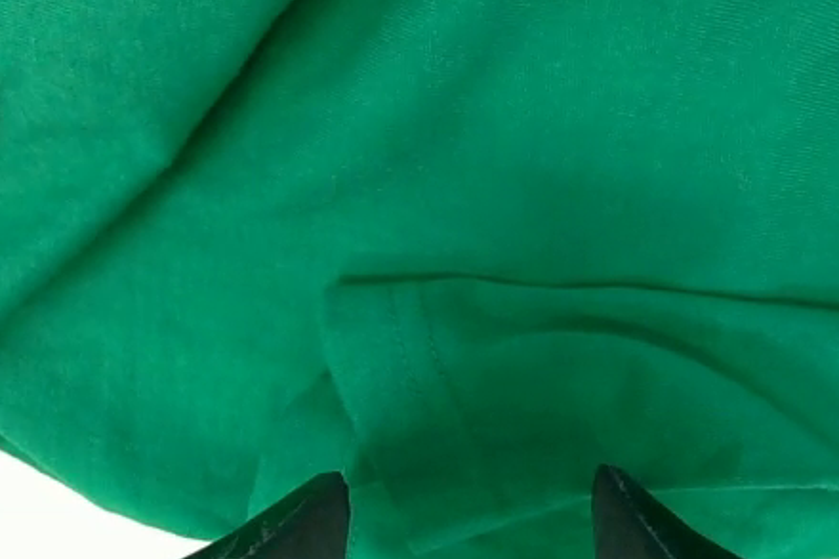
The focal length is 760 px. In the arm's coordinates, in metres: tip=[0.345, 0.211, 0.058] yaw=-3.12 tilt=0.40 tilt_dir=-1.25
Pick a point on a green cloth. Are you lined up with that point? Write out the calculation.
Green cloth: at (456, 214)
Where the gripper would land: (469, 484)
Error right in the picture ~ -0.004 m
Error up in the picture ~ 0.048 m
Picture right, in the arm's axes = (cos(yaw), sin(yaw)) = (cos(-3.12), sin(-3.12)) = (-1.000, -0.022)
Picture up, in the arm's axes = (-sin(yaw), cos(yaw)) = (0.022, -1.000)
Move = error right * picture right + error up * picture up = -0.004 * (-1.000, -0.022) + 0.048 * (0.022, -1.000) = (0.005, -0.048) m
Goal = tip + move = (0.345, 0.211) + (0.005, -0.048) = (0.350, 0.163) m
Length of the move = sqrt(0.005**2 + (-0.048)**2) = 0.048 m
Lined up (within 0.02 m)? 0.048 >= 0.02, so no
